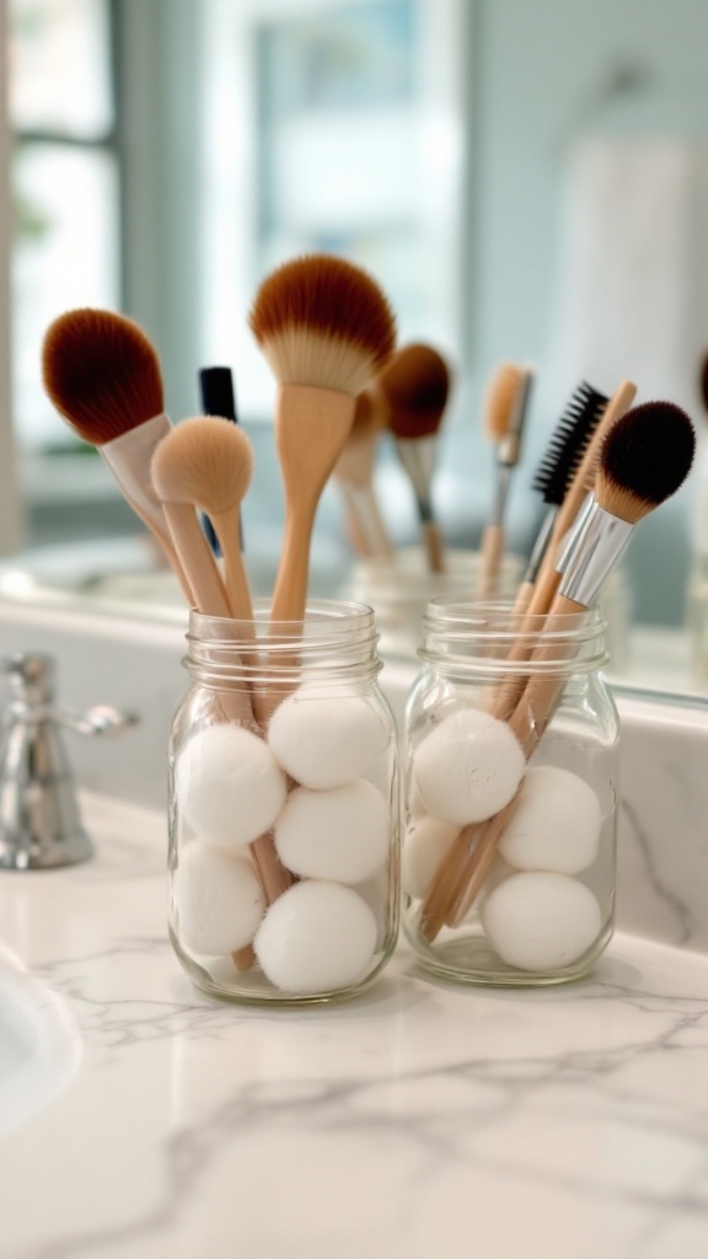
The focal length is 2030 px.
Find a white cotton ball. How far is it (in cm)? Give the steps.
Position in the image: (229, 785)
Endpoints: (212, 726), (245, 844)
Apparent size = √((245 − 212)² + (844 − 726)²) = 123 px
Physical size ≈ 3.8 cm
Distance from the camera = focal length × physical size / apparent size = 2030 × 3.8 / 123 = 62.7 cm
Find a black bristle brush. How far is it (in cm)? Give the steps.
Position in the image: (562, 469)
Endpoints: (516, 610), (590, 385)
Apparent size = √((590 − 516)² + (610 − 385)²) = 237 px
Physical size ≈ 8.1 cm
Distance from the camera = focal length × physical size / apparent size = 2030 × 8.1 / 237 = 69.4 cm
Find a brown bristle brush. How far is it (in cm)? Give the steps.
Position in the image: (595, 553)
Endpoints: (433, 938), (666, 402)
Apparent size = √((666 − 433)² + (938 − 402)²) = 584 px
Physical size ≈ 18.4 cm
Distance from the camera = focal length × physical size / apparent size = 2030 × 18.4 / 584 = 64.0 cm
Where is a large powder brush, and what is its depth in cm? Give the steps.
Position in the image: (315, 387)
Endpoints: (290, 620), (331, 257)
Apparent size = √((331 − 290)² + (620 − 257)²) = 365 px
Physical size ≈ 12.0 cm
Distance from the camera = focal length × physical size / apparent size = 2030 × 12.0 / 365 = 66.7 cm
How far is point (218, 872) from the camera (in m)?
0.65
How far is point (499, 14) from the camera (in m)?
0.91
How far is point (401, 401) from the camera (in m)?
0.89
